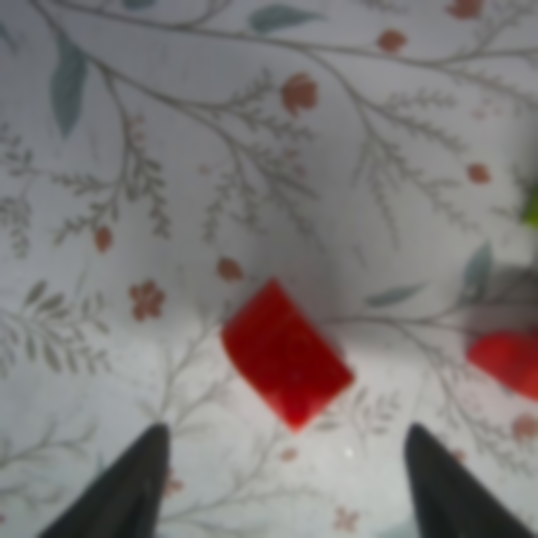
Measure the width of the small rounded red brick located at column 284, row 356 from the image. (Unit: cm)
3.3

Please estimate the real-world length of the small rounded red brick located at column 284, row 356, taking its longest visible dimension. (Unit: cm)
4.9

